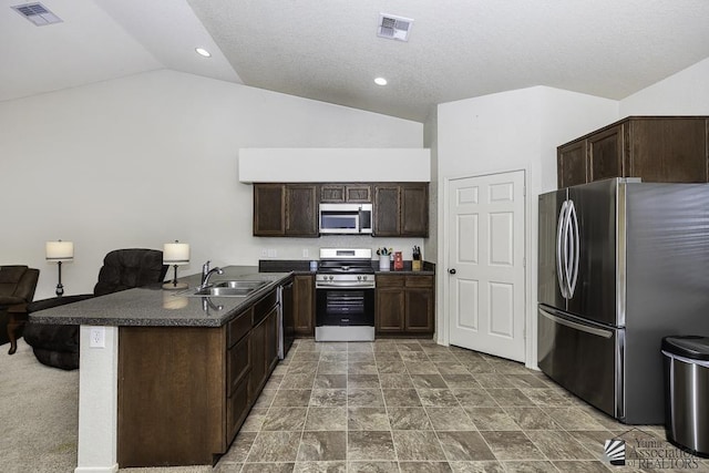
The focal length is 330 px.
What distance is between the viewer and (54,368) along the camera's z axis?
3393mm

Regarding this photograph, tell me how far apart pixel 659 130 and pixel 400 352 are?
10.1 ft

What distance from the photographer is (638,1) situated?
222 cm

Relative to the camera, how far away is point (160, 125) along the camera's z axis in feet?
16.1

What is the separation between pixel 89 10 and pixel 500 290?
533 centimetres

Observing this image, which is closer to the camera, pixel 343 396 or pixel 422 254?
pixel 343 396

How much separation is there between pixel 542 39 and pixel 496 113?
1009 millimetres

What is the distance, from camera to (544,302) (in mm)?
3238

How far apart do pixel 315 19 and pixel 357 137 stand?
210 centimetres

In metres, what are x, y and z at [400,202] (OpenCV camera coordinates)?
(0.63, -0.47, 4.57)

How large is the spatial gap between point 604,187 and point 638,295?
0.81 metres

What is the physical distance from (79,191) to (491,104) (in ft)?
18.8

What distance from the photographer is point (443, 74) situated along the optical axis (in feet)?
11.4

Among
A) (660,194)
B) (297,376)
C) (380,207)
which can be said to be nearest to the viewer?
(660,194)

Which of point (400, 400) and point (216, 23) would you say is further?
point (216, 23)

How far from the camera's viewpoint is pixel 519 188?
355 cm

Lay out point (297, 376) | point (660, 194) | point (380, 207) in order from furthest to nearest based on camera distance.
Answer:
point (380, 207) > point (297, 376) > point (660, 194)

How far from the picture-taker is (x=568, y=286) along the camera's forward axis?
2836mm

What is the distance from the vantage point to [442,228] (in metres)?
4.15

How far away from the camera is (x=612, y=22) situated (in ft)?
8.02

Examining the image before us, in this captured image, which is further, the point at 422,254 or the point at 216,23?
the point at 422,254

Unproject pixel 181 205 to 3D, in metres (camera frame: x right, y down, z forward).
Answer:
(-2.55, -0.46, 4.91)

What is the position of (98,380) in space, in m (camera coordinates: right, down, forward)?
(-1.43, 0.80, 1.86)
